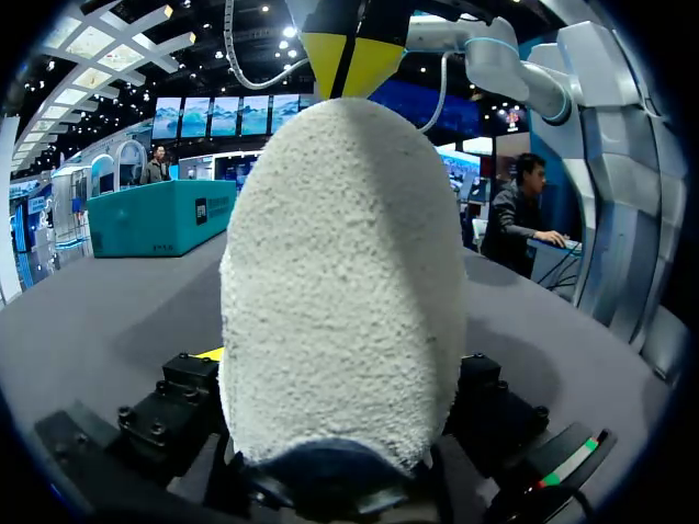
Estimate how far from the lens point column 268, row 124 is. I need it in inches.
Approx. 163.2 inches

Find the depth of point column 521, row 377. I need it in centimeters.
Approx. 12.2 centimeters

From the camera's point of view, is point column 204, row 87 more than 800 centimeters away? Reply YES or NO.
NO

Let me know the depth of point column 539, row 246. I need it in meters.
Approx. 0.870 meters

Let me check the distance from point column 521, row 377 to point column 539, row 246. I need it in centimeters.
Approx. 112.1 centimeters

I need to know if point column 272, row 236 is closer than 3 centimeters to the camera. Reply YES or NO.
NO

